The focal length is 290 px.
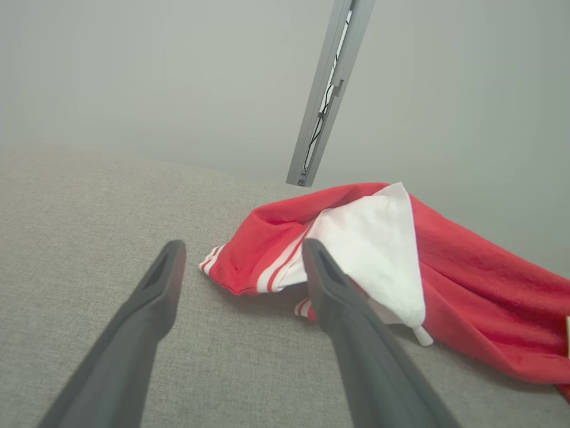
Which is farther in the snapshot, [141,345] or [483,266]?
[483,266]

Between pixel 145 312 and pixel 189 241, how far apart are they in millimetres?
209

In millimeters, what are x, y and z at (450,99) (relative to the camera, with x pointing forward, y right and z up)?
(675, 358, 248)

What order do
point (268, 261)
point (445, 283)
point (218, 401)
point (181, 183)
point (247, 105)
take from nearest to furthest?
point (218, 401) → point (268, 261) → point (445, 283) → point (181, 183) → point (247, 105)

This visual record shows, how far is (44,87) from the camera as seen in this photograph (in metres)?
0.596

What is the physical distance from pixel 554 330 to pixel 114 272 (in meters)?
0.355

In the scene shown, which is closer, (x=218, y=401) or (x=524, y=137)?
(x=218, y=401)

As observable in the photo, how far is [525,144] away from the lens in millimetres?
735

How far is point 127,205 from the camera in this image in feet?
0.979

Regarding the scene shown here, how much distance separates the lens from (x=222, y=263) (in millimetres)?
217

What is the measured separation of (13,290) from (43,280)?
1.9cm

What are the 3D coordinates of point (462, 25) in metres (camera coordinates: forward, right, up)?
(0.601, 0.348, 0.372)

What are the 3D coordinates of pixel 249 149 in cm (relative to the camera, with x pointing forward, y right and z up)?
(71.2, -8.7, 15.5)

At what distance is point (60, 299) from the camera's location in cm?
18.9

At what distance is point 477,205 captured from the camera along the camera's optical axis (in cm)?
81.7

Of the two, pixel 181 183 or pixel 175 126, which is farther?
pixel 175 126

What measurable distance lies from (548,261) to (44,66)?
994mm

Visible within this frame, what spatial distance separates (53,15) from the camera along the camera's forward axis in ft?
1.725

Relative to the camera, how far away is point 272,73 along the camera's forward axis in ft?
2.053

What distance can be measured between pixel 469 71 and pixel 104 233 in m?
0.748

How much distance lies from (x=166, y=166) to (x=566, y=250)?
647mm

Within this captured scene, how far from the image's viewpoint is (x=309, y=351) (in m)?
0.208

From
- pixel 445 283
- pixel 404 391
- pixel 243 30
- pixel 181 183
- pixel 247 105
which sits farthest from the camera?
pixel 247 105
